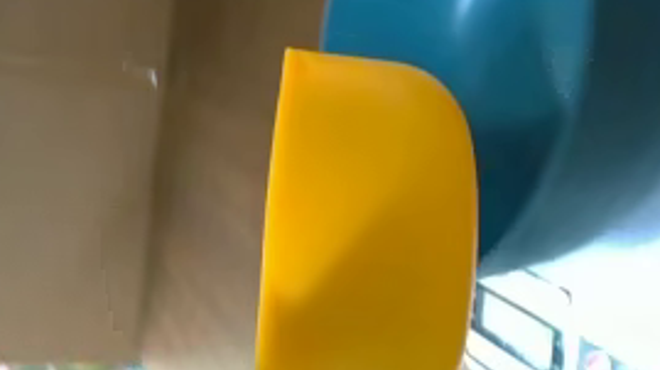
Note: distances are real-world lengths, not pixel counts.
The distance of point (94,305) from point (354,368) is about 103 cm.
Along the camera's viewing axis, point (258,241) is 69 cm out.
The camera sees point (354,368) at a depth of 10 cm.
The distance separating point (136,194) and point (217,64) is roughly 30 cm.
From the camera's viewpoint, the closer of point (558,192) and point (217,64) is point (558,192).
In camera coordinates, point (136,194) has a depth of 105 cm.
The range from the camera to point (388,236) is 10 cm.
The range from the camera to point (94,305) is 107 cm.
